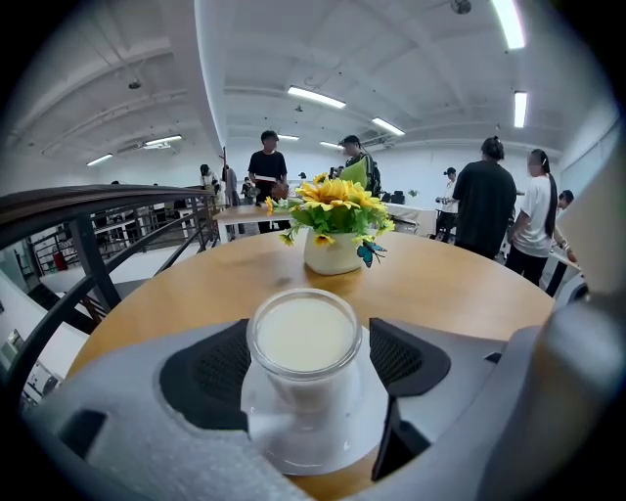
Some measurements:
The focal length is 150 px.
The white vase or pixel column 373, row 359, which one's closer?

pixel column 373, row 359

How far away does pixel column 239, row 204 sit from the point where this was shot in centimetres? Just the number.

231.4

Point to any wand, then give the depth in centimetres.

Not in this picture.

Locate any cup and estimate the distance from the camera (centimetres).

column 305, row 342, 6.4 cm

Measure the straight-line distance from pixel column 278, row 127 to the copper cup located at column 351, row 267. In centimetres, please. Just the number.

Not in the image.

